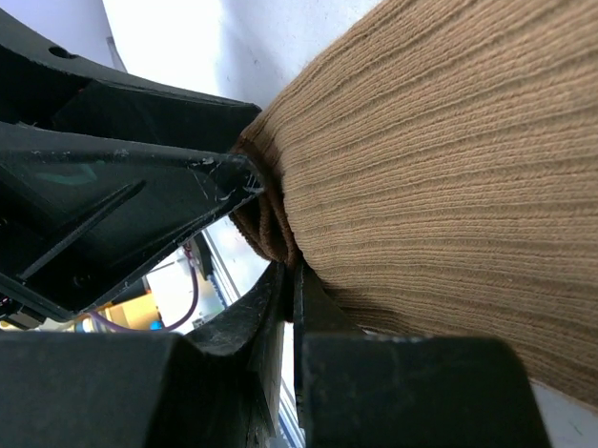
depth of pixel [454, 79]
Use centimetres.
5.9 cm
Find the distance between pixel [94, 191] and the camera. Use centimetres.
11.1 cm
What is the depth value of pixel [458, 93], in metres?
0.060 m
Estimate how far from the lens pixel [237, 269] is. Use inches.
11.9 in
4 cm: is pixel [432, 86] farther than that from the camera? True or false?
True
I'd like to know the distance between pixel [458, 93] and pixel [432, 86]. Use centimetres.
0.5 cm
